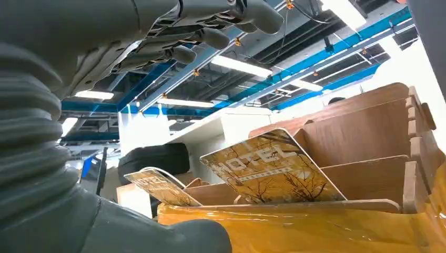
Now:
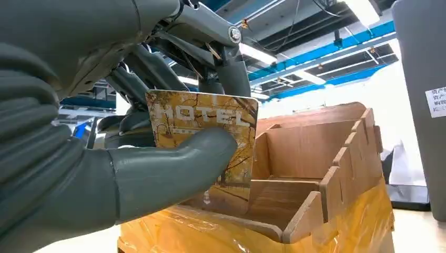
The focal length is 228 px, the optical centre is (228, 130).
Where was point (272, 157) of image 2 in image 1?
[313, 152]
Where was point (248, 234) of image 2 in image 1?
[351, 214]
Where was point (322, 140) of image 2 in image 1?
[368, 126]
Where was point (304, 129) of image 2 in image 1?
[346, 118]
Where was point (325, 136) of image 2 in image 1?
[371, 120]
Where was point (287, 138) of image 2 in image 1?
[328, 130]
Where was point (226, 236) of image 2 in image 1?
[320, 223]
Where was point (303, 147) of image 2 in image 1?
[347, 136]
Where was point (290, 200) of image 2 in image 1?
[372, 179]
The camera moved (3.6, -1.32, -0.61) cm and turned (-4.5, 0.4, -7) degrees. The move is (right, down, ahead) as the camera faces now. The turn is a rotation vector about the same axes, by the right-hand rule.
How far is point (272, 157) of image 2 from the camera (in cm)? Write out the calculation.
Same point in image 1: (313, 152)
Lens distortion: small
Without the rotation = (313, 152) rotated by (4.5, -0.4, 7) degrees = (308, 144)
Shift in x = 308 - 272 = 36 px
Pixels from centre = 308 - 228 = 80 px
Depth = (focal length × move right - pixels from centre × move ahead) / shift = (228 × 3.6 - 80 × (-0.61)) / 36 = (820.8 - (-48.8)) / 36 = 869.6 / 36 = 24.2 cm
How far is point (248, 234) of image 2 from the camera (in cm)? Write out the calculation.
Same point in image 1: (351, 214)
Lens distortion: small
Without the rotation = (351, 214) rotated by (4.5, -0.4, 7) degrees = (336, 208)
Shift in x = 336 - 248 = 88 px
Pixels from centre = 336 - 228 = 108 px
Depth = (focal length × move right - pixels from centre × move ahead) / shift = (228 × 3.6 - 108 × (-0.61)) / 88 = (820.8 - (-65.88)) / 88 = 886.68 / 88 = 10.1 cm
